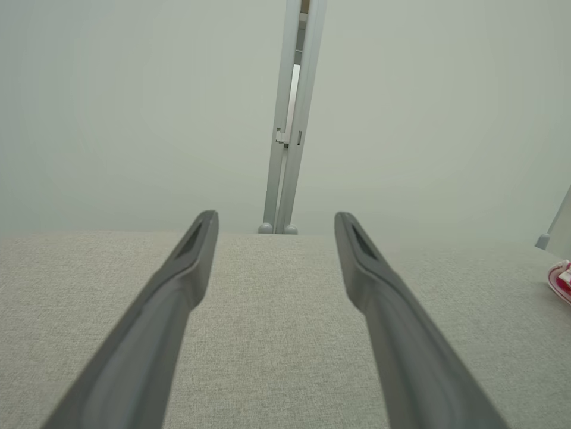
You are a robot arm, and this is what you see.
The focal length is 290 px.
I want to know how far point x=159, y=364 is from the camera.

0.061 metres.

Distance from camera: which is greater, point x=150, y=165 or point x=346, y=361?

Point x=150, y=165.

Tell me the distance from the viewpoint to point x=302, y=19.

0.617 metres.

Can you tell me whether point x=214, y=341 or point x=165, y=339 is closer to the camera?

Point x=165, y=339.

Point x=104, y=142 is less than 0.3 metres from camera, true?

No.

